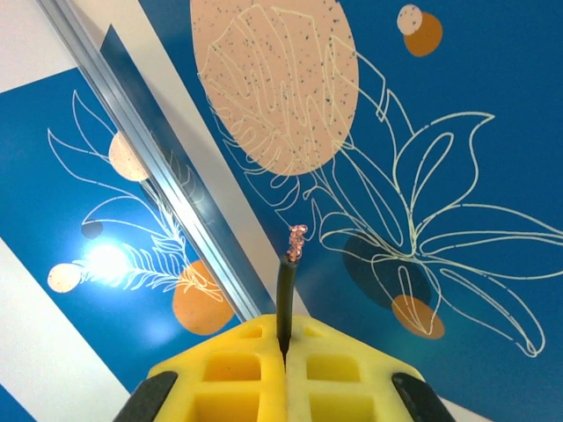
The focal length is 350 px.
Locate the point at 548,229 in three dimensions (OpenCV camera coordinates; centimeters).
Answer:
(17.5, 1.2, 22.3)

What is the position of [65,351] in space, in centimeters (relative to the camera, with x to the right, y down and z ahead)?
(-37.3, 24.4, 59.6)

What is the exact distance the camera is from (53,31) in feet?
1.970

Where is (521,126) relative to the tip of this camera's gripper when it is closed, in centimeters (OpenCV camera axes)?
(14.1, -8.4, 10.8)

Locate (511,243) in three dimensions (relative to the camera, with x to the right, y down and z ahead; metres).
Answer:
(0.166, 0.023, 0.246)

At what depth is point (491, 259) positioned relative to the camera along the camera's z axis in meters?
0.266

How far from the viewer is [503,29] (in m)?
0.185

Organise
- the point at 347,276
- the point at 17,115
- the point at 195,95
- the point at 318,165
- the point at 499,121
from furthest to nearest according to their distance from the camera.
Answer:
1. the point at 17,115
2. the point at 195,95
3. the point at 347,276
4. the point at 318,165
5. the point at 499,121

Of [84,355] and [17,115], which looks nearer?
[17,115]

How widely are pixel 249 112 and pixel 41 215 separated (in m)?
0.433

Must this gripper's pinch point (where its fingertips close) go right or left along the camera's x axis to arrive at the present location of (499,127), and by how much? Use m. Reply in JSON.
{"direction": "right", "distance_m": 0.134}

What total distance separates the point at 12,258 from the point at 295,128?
524 mm

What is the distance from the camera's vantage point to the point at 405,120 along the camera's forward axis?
257mm

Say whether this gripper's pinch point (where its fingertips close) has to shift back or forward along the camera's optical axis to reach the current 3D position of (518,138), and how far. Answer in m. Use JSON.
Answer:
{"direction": "forward", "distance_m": 0.113}

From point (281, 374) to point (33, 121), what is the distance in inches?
27.13

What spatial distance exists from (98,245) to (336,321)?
444 millimetres

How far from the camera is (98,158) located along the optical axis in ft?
2.076

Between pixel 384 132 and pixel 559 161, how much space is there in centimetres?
11.5

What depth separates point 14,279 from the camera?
561 mm

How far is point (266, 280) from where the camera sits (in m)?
0.634

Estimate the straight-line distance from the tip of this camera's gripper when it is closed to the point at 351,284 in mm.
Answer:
355

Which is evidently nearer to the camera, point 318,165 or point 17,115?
point 318,165

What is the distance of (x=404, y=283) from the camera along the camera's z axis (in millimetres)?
358

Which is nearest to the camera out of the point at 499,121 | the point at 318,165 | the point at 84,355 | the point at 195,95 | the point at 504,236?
the point at 499,121

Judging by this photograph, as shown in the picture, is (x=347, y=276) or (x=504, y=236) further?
(x=347, y=276)

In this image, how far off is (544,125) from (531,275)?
115mm

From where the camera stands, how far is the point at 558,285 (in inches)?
9.36
